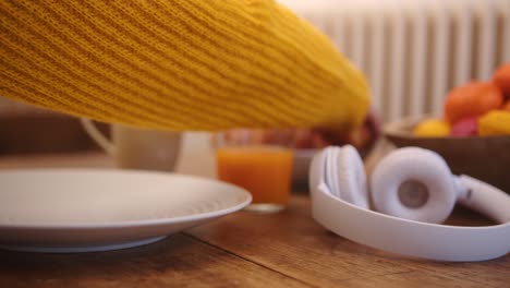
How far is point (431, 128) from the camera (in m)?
0.78
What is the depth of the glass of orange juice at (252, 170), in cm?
70.6
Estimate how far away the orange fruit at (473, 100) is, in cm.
74.0
